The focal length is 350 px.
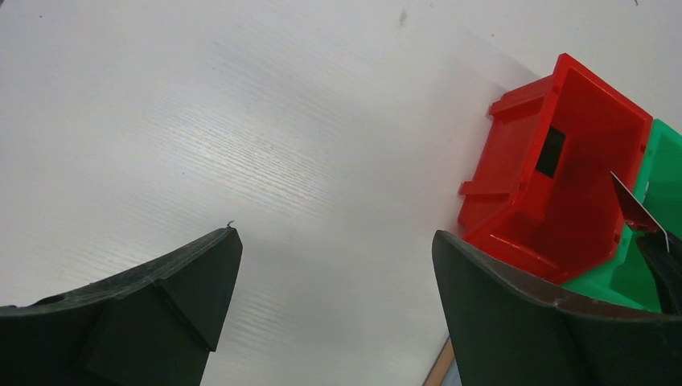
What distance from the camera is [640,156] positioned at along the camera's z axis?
0.314m

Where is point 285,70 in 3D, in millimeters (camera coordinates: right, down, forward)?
(-50, -107, 293)

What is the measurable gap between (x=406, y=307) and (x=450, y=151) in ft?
0.510

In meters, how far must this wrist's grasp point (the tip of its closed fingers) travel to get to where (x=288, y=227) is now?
0.149

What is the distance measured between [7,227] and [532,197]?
17.71 inches

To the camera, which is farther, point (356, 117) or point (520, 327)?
point (356, 117)

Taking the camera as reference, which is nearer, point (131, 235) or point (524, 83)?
point (131, 235)

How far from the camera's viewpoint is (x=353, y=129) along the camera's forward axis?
311 millimetres

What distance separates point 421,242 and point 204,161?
203 millimetres

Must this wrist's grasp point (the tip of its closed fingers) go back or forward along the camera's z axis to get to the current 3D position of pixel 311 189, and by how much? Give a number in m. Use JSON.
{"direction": "forward", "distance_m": 0.149}

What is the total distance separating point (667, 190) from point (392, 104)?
33.4cm

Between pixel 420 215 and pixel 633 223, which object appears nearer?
pixel 633 223

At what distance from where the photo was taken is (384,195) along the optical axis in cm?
31.9

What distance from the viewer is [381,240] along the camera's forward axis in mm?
317

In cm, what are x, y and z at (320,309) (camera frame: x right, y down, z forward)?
(-2.2, 9.6, 29.9)

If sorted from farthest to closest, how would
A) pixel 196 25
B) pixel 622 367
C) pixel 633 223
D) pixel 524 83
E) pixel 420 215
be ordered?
pixel 524 83 → pixel 420 215 → pixel 196 25 → pixel 633 223 → pixel 622 367

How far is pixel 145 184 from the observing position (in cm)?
26.1

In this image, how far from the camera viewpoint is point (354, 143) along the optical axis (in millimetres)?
311

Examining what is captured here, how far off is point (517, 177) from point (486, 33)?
0.173 metres

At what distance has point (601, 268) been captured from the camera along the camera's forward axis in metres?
0.309

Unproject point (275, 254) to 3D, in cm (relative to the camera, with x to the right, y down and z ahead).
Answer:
(-5.8, 4.7, 28.9)

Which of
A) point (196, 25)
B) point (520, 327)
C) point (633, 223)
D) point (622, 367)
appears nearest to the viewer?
point (622, 367)

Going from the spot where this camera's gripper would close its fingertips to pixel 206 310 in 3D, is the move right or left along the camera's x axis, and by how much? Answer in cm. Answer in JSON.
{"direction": "left", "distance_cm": 4.1}

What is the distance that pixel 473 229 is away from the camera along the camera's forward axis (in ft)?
0.984

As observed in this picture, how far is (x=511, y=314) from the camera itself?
76 mm

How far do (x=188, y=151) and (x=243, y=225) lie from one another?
0.071 m

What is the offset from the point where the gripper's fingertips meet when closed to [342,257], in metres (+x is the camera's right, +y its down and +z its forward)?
(0.002, 0.036, 0.156)
